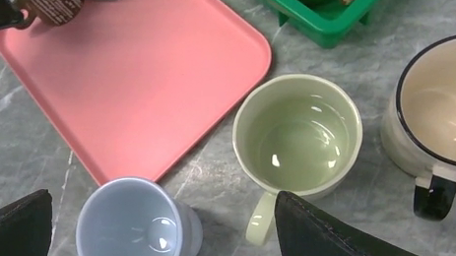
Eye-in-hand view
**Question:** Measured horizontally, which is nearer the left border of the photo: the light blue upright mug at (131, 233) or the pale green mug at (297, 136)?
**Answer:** The light blue upright mug

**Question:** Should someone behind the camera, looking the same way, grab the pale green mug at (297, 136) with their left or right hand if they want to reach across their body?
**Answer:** Left

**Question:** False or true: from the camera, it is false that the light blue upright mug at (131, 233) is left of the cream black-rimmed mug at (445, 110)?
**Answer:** False

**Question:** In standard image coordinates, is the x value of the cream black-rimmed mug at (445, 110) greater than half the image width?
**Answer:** Yes

